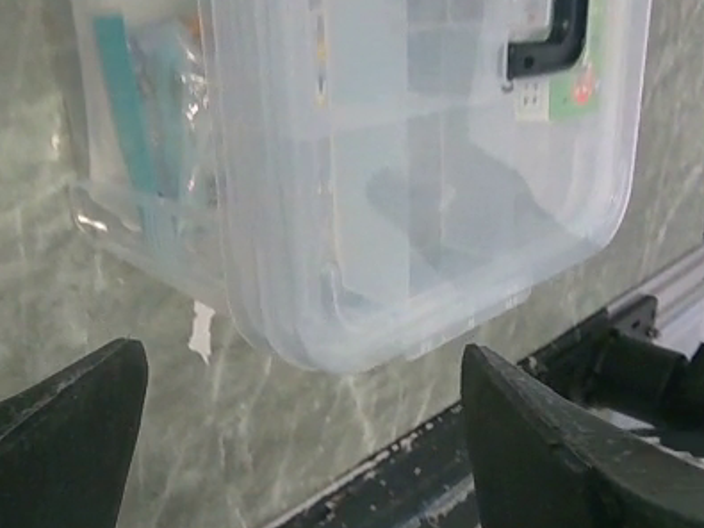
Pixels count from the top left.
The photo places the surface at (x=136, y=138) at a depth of 26.3 centimeters.
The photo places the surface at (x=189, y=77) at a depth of 27.4 centimeters.
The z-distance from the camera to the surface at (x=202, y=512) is 32.9 centimeters.
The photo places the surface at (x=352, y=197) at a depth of 17.4 centimeters.
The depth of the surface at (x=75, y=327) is 26.2 centimeters.
